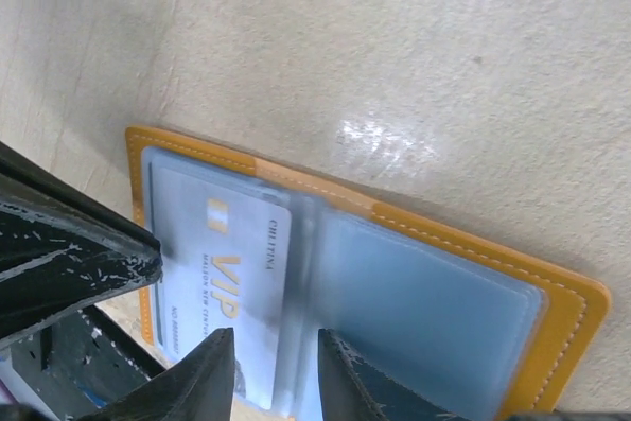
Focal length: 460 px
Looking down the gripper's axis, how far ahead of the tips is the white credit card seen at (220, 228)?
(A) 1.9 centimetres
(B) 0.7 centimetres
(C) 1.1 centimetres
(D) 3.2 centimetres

(D)

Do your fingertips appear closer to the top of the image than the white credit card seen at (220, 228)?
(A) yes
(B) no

(B)

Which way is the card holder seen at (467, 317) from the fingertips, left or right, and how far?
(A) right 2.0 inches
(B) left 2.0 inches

(A)

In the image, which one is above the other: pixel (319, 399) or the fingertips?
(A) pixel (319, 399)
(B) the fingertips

(B)

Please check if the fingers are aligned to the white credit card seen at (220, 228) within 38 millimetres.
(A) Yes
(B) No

(A)

